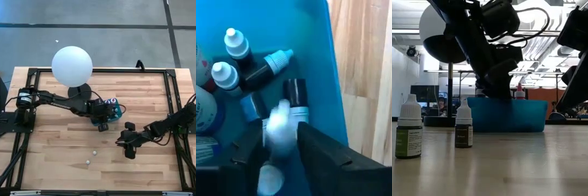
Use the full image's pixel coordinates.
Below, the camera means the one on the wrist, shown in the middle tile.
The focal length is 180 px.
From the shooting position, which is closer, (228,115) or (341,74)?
(228,115)

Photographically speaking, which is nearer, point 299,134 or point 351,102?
point 299,134

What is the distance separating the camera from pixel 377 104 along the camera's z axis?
158 mm

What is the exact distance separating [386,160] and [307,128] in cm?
9.1

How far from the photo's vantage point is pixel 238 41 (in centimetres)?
11.0

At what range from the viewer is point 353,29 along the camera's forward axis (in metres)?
0.17

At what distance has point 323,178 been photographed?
74mm

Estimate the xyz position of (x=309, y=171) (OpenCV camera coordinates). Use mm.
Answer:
(8, 36, 88)

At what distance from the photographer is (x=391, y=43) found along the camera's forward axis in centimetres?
17.1

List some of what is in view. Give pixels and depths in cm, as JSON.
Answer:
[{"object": "blurred white-capped small bottle", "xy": [279, 124], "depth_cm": 11.1}]

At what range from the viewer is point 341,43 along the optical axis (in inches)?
6.58

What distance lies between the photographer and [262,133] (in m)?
0.09

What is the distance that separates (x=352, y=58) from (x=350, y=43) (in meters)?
0.01

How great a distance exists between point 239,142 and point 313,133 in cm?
3.7

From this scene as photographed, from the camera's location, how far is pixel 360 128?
0.15 metres

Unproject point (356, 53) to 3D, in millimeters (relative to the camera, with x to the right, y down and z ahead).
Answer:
(54, -40, 166)

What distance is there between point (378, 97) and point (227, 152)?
13.7 cm

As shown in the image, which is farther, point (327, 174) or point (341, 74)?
point (341, 74)
